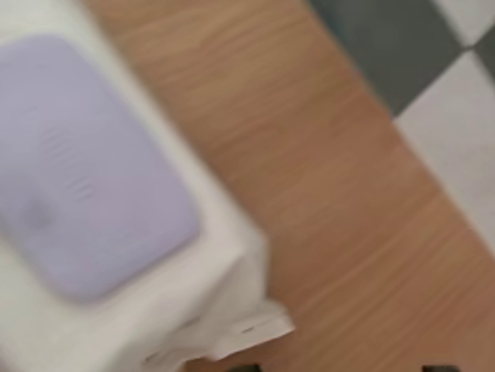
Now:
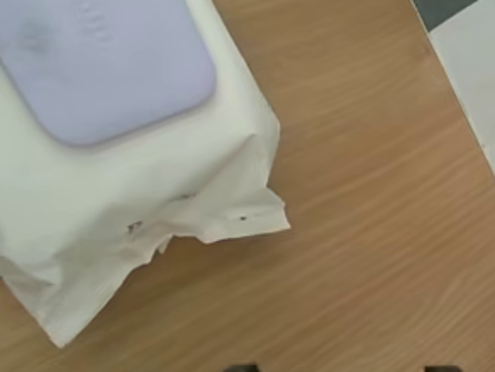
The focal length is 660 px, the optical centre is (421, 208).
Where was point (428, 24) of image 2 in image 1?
[392, 113]
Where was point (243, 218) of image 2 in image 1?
[248, 330]
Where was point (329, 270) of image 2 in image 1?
[340, 360]
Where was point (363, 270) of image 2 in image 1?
[372, 353]
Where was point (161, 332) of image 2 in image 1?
out of view
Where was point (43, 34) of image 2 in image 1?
[44, 210]
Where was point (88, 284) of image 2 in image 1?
out of view
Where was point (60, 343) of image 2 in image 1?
out of view
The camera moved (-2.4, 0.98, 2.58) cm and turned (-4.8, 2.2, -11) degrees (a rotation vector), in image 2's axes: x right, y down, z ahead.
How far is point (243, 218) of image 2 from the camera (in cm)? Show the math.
Same point in image 1: (248, 330)
Lens distortion: small
Corrected for the turn = (248, 330) rotated by (4.8, -2.2, 11) degrees = (208, 237)
Parallax in x = 208 − 243 = -35 px
Pixels from centre = 208 − 421 = -213 px
Depth = (focal length × move right − pixels from centre × move ahead) ÷ parallax = (660 × (-2.4) − (-213) × 2.58) ÷ (-35) = (-1584 − (-549.54)) ÷ (-35) = -1034.46 ÷ (-35) = 29.6 cm
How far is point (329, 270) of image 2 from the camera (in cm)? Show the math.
Same point in image 1: (340, 360)
Lens distortion: small
Corrected for the turn = (340, 360) rotated by (4.8, -2.2, 11) degrees = (294, 283)
Parallax in x = 294 − 329 = -35 px
Pixels from centre = 294 − 421 = -127 px
Depth = (focal length × move right − pixels from centre × move ahead) ÷ parallax = (660 × (-2.4) − (-127) × 2.58) ÷ (-35) = (-1584 − (-327.66)) ÷ (-35) = -1256.34 ÷ (-35) = 35.9 cm
